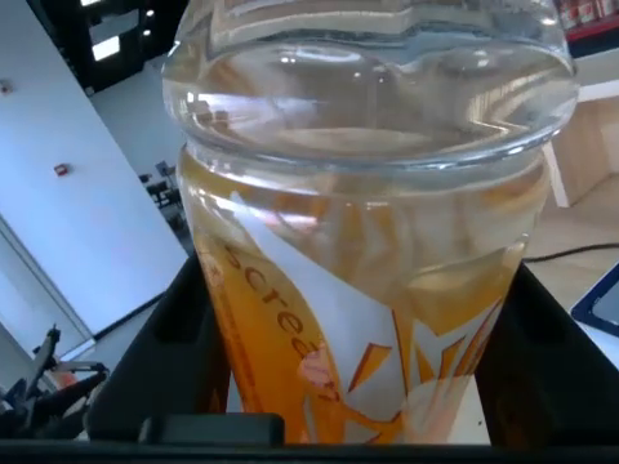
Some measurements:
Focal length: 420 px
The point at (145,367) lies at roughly 74 mm from the camera.
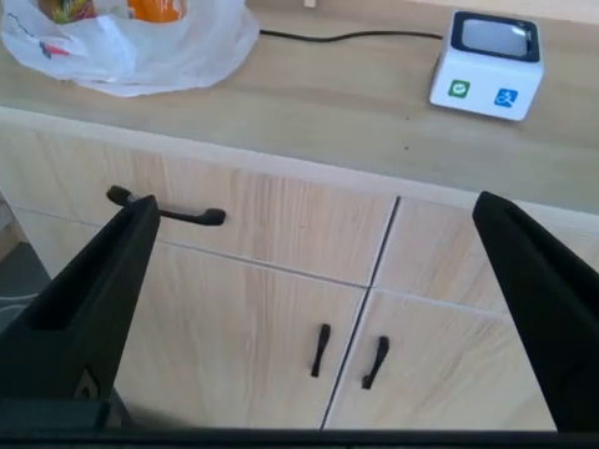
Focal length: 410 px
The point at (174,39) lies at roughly 378 mm from the camera.
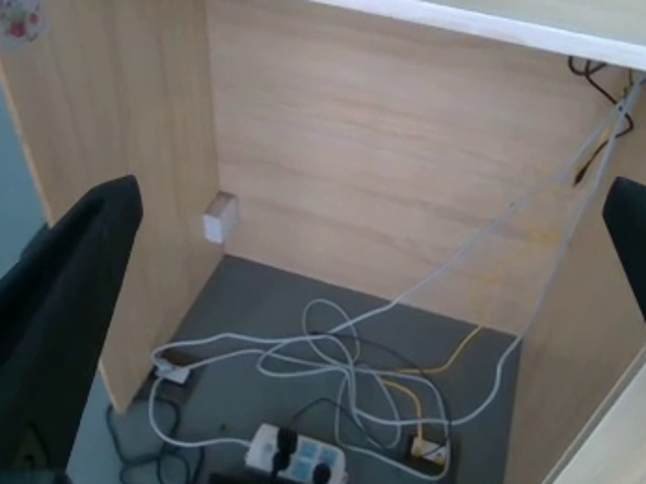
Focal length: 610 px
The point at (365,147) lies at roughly 1129 mm from the camera.
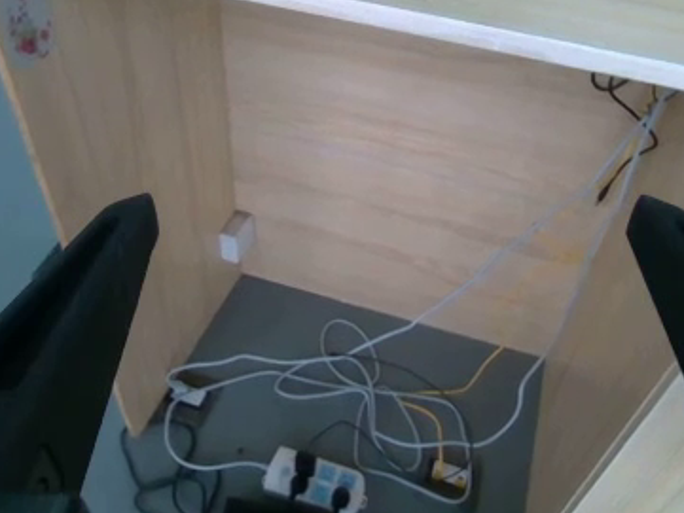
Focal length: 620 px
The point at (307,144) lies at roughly 1145 mm from the camera.
